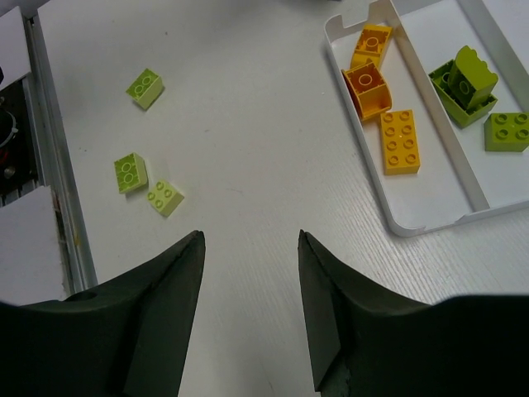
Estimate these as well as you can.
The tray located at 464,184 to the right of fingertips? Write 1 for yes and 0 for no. 1
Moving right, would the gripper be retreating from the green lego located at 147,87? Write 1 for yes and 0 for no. 1
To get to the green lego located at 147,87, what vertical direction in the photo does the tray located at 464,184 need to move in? up
